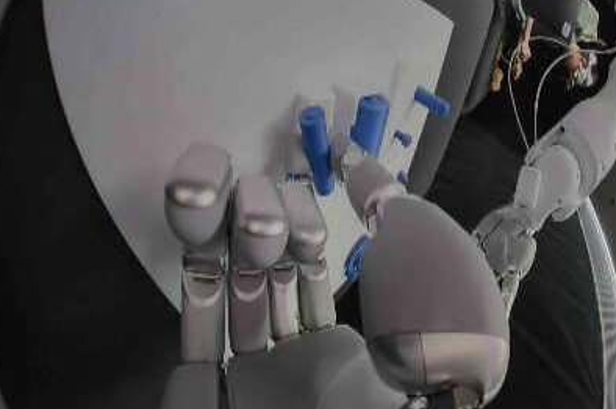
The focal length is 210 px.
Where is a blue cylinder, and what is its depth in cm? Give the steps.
Position in the image: (371, 114)
Edge pixels: (355, 119), (384, 127)
Size in the image = √((384 − 355)² + (127 − 119)²) = 30 px
Real size ≈ 2.2 cm
Depth = focal length × real size ÷ size in the image = 210 × 2.2 ÷ 30 = 15.4 cm
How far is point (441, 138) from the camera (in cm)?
53.9
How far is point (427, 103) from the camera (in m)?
0.224
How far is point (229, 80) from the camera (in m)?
0.090
